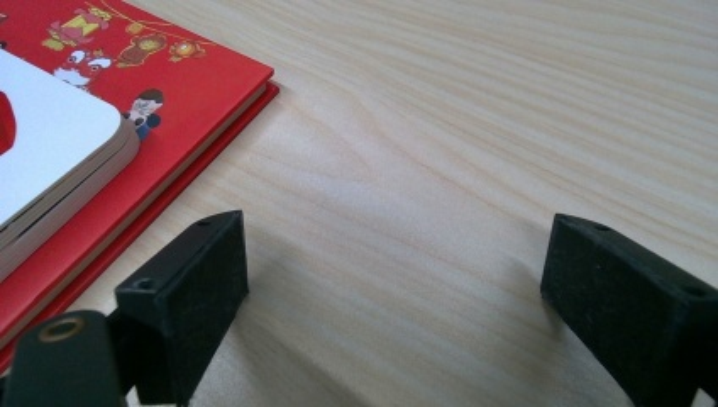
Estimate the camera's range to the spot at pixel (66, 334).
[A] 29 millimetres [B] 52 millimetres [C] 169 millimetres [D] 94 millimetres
B
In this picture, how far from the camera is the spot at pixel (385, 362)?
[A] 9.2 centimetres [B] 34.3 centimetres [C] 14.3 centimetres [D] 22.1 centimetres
A
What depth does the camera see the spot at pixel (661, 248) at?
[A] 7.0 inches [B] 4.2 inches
B
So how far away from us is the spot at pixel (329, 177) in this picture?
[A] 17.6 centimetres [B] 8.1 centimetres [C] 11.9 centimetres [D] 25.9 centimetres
C
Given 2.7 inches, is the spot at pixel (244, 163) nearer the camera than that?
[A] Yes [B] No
B
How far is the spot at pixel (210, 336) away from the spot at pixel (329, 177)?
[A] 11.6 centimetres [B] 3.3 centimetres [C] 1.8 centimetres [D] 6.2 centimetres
D
